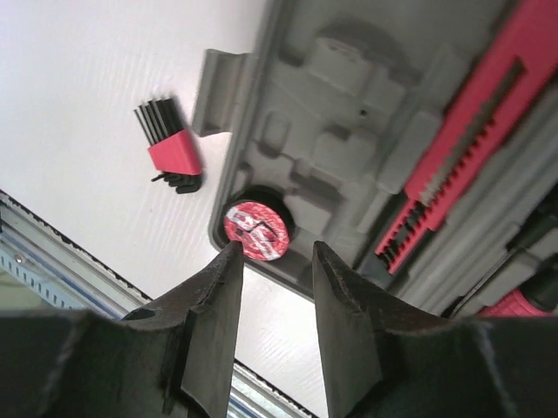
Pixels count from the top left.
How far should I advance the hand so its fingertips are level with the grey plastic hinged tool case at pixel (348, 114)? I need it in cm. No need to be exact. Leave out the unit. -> 5
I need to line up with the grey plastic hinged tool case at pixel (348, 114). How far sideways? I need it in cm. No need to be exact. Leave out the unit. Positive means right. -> 3
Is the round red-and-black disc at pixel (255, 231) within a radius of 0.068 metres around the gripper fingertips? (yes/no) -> yes
